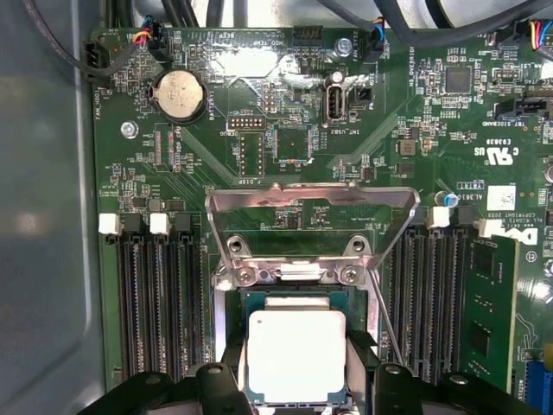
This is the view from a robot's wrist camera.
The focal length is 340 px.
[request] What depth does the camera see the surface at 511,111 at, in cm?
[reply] 14.7cm
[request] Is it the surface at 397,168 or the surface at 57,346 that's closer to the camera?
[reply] The surface at 57,346
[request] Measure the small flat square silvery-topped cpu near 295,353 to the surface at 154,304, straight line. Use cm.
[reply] 6.8cm
